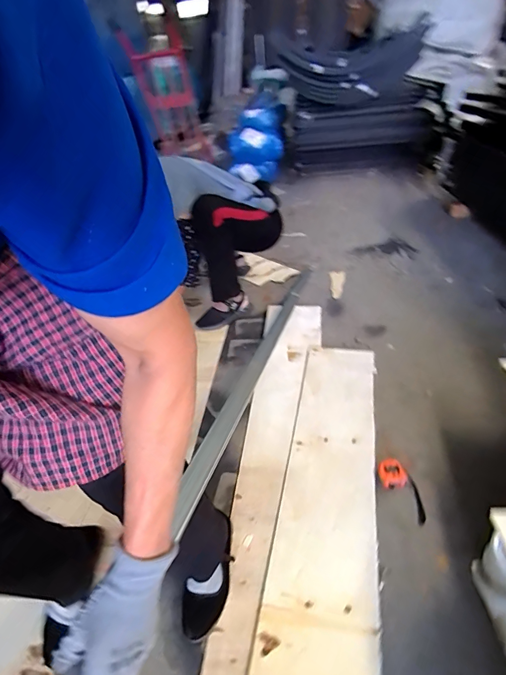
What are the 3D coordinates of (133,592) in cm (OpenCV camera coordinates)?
(-11.3, 24.2, 36.2)

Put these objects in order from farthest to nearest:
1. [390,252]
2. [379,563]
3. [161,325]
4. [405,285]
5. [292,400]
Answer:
[390,252] > [405,285] > [292,400] > [379,563] > [161,325]

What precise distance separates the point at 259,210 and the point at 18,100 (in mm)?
1534

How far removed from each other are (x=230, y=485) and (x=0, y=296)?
772 millimetres

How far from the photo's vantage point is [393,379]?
4.156 ft

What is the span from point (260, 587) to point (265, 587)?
11 mm

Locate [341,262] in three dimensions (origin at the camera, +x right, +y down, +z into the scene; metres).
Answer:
(0.469, -0.397, 2.028)

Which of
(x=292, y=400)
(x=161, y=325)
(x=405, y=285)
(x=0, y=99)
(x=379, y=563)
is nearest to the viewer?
(x=0, y=99)

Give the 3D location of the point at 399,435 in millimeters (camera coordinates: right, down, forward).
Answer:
(415, 278, 1083)

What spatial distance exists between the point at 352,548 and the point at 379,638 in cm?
16.1

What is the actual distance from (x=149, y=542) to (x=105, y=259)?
0.940ft

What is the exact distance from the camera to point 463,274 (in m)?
1.83

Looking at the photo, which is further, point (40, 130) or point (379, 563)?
point (379, 563)

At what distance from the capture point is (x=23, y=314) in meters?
0.43

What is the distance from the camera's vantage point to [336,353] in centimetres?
139.8

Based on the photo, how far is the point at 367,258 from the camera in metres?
2.06

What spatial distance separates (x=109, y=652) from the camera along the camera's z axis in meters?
0.35

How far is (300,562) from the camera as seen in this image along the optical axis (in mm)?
824

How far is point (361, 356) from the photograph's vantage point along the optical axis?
1.37m

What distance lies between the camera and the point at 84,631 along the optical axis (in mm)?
360

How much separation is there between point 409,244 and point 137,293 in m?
2.16

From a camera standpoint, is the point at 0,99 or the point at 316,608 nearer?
the point at 0,99

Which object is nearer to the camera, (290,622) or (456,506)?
(290,622)
